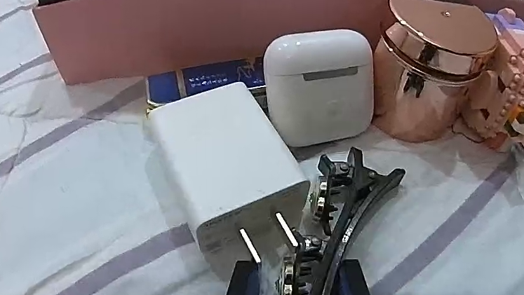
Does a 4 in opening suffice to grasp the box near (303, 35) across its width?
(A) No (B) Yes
(B) Yes
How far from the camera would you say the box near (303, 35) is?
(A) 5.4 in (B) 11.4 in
(A) 5.4 in
